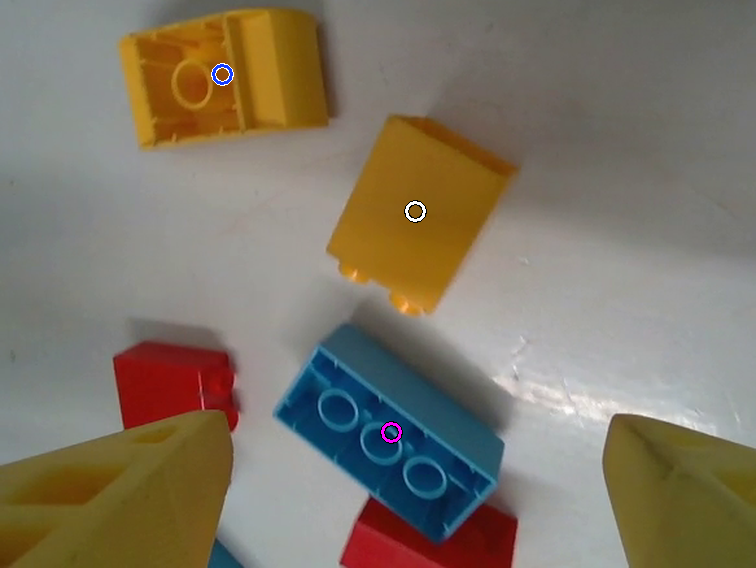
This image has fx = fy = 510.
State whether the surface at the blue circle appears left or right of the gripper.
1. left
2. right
1

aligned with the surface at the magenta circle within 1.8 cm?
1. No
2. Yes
1

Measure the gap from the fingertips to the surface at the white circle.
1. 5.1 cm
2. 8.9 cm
1

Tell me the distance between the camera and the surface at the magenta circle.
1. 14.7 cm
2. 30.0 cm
1

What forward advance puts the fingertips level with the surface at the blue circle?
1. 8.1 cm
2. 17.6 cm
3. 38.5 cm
1

